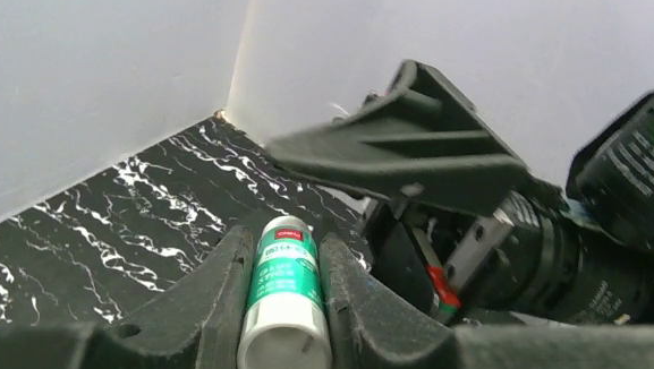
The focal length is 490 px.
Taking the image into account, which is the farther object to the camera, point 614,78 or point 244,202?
point 244,202

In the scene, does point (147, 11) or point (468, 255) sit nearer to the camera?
point (468, 255)

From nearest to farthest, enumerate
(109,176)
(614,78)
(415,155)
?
(415,155)
(614,78)
(109,176)

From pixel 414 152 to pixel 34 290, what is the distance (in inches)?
21.16

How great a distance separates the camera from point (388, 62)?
79.5cm

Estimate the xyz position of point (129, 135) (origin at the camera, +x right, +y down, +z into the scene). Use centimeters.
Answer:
(-31.2, -7.8, 75.2)

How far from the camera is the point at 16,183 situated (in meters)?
0.595

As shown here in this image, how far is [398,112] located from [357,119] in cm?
2.6

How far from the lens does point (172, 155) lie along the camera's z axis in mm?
810

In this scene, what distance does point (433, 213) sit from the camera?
0.216 m

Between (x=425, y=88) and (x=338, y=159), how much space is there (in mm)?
87

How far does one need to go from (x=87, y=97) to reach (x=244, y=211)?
0.286 metres

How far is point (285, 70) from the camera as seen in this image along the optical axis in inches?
34.98

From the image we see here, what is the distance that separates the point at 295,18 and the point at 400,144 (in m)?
0.724

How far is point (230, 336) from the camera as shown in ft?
0.308

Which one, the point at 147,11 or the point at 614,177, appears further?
the point at 147,11

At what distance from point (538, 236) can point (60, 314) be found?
20.50 inches

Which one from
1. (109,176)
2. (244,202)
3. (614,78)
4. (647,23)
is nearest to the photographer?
(647,23)

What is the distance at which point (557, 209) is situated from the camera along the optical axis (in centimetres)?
23.2

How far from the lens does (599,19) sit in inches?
25.23

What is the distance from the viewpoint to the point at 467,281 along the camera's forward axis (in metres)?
0.187

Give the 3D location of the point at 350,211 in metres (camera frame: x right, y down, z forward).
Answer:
(0.041, 0.047, 0.884)

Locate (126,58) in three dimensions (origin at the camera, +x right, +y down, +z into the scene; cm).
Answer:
(-28.0, -17.6, 66.2)
